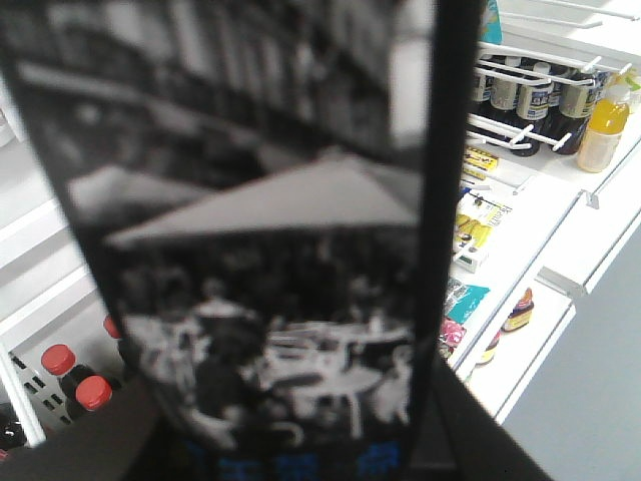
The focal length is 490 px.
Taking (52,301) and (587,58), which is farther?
(587,58)

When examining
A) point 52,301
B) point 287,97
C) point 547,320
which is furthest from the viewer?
point 547,320

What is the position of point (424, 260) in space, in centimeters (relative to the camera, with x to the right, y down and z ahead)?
(1.5, 0.4, 6.1)

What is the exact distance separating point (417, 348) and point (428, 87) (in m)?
0.03

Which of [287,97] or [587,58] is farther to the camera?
[587,58]

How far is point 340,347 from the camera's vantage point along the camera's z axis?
6.3cm

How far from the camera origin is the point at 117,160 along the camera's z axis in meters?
0.05

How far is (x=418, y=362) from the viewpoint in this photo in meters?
0.07

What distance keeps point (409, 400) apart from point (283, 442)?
18 mm

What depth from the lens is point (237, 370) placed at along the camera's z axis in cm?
6.4

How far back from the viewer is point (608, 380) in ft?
3.81

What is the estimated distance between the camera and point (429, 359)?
6.9 cm

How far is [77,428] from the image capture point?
0.07 metres

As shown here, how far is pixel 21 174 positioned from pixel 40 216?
0.147 feet

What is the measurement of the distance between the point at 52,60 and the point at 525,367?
1.08m

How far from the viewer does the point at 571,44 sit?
85.6cm

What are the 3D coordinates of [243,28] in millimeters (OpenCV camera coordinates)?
(-6, -20, 50)

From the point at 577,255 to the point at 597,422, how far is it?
0.38 meters

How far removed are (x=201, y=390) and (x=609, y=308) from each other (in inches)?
57.74

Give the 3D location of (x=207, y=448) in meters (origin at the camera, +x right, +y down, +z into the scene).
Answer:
(-0.014, 0.031, 0.070)

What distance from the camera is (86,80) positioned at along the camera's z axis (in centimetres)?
5.0

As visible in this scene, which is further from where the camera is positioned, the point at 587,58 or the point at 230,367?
the point at 587,58

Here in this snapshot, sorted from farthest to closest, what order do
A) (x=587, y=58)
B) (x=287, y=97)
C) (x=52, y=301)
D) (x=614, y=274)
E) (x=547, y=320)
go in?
(x=614, y=274), (x=547, y=320), (x=587, y=58), (x=52, y=301), (x=287, y=97)
